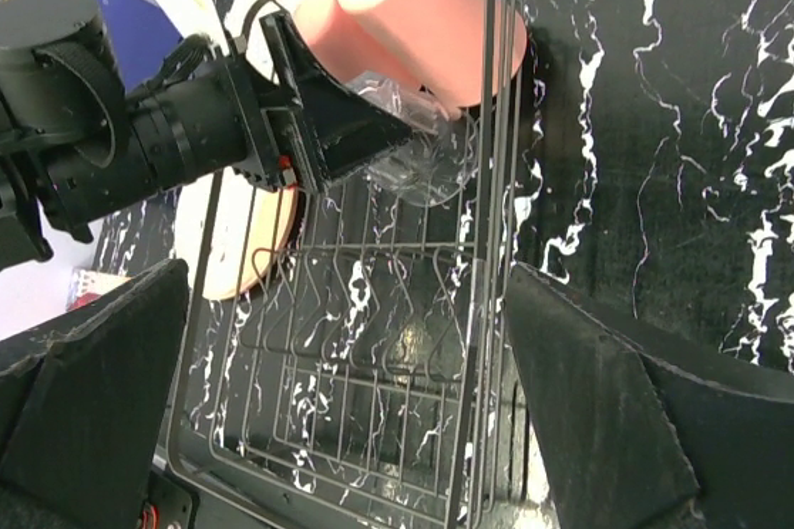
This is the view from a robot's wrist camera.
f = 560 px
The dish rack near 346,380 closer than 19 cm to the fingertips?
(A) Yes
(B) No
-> (B) No
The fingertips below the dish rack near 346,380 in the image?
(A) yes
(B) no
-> (B) no
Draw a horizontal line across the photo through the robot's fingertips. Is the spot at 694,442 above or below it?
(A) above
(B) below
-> (B) below
